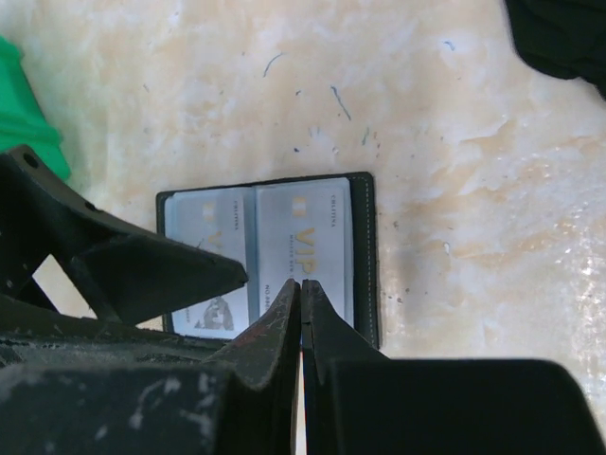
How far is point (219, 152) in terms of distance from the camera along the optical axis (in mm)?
277

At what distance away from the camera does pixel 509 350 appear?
0.677ft

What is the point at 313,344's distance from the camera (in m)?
0.087

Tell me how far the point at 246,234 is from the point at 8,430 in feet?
0.738

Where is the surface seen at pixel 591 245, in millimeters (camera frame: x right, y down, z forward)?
(139, 9, 191)

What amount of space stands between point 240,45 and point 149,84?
7.9 cm

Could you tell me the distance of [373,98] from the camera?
234 mm

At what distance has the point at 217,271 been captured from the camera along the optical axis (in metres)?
0.205

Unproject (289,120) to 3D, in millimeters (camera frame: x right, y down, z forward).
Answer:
(-8, -66, 255)

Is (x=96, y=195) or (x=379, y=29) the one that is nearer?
(x=379, y=29)

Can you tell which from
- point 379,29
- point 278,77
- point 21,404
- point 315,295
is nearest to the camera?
point 21,404

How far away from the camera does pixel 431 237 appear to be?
222 mm

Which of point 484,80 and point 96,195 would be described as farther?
point 96,195

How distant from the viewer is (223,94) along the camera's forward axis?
27.5 cm

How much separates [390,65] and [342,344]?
0.620 feet

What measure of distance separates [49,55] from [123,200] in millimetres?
147

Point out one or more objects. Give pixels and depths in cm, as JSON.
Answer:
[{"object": "card holder", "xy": [292, 237], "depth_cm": 24.6}]

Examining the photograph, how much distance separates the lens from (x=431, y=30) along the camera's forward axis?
0.220 m
